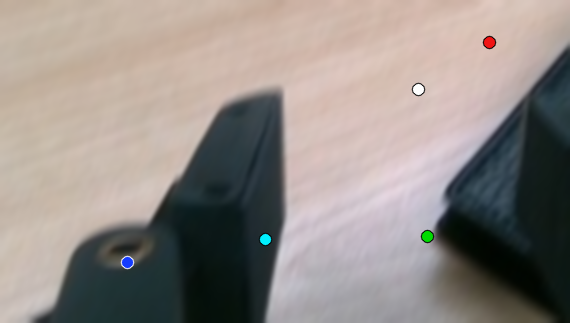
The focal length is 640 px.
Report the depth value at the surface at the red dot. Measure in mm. I'd say 169 mm.
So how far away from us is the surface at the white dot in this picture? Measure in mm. That's 162 mm.
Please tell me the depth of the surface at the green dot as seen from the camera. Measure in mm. I'd estimate 139 mm.
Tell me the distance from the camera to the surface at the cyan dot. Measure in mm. Its depth is about 88 mm.
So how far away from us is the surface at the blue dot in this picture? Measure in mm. Roughly 69 mm from the viewpoint.
